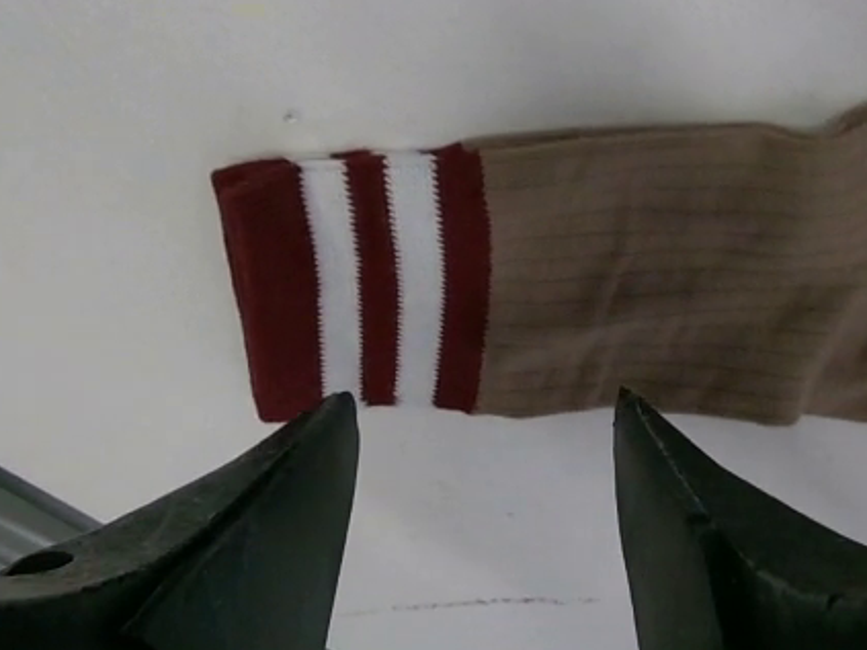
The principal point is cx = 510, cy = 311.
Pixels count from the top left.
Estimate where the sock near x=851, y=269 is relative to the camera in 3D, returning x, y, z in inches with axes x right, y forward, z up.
(3.3, 7.8, 0.4)
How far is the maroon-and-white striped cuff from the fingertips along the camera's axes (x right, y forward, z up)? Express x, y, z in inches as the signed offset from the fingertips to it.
(-1.2, 1.4, 1.3)
